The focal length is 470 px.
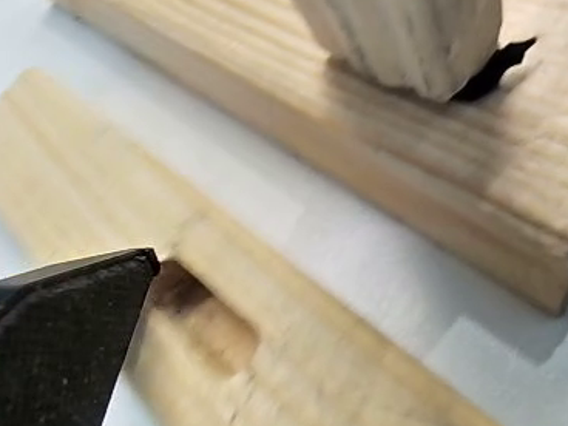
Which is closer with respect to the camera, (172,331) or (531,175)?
(531,175)

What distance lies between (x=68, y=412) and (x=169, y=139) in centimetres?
9.3

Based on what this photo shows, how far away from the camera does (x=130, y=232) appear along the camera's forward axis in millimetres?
107

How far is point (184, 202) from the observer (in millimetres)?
108

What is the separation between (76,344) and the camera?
80 millimetres

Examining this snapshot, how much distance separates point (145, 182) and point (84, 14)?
11.7 cm

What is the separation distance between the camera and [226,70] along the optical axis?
0.415 ft

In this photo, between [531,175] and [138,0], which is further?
[138,0]

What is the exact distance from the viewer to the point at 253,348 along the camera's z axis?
0.10m

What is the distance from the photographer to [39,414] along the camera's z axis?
0.07m

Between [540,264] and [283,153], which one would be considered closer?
[540,264]

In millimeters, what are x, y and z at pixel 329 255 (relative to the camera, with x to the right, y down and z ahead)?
(11, 10, 112)

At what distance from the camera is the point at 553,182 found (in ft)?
0.24

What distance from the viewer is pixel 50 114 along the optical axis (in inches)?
5.51

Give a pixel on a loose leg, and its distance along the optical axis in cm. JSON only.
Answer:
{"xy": [324, 415], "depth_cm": 8.0}

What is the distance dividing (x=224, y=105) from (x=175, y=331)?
72 mm

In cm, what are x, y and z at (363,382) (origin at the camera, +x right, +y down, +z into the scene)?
(1.4, 3.0, 8.0)

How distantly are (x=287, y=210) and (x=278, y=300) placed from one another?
34 mm
